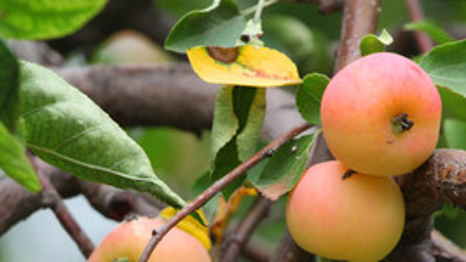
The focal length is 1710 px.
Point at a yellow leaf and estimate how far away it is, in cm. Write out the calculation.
Location: (243, 67)
Edge pixels: (187, 56), (297, 72)
Size in pixels = sqrt((297 - 187)^2 + (72 - 56)^2) = 111 px
Real size: about 5.2 cm
Depth = focal length * real size / size in pixels = 1710 * 5.2 / 111 = 80.1 cm
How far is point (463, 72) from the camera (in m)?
0.780
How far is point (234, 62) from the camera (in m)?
0.803
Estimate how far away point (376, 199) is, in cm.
72.8
